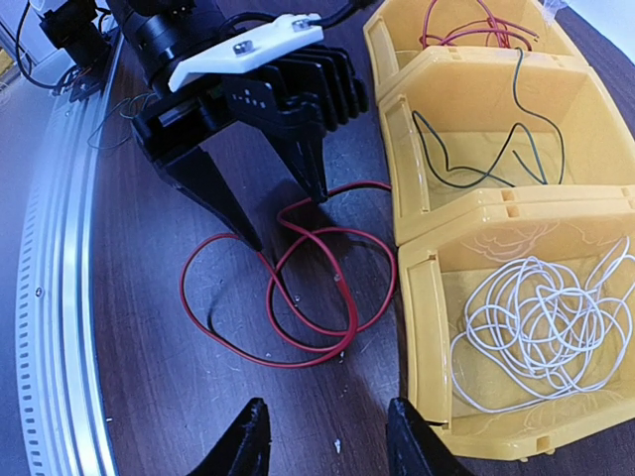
- metal rail pixel: (50, 249)
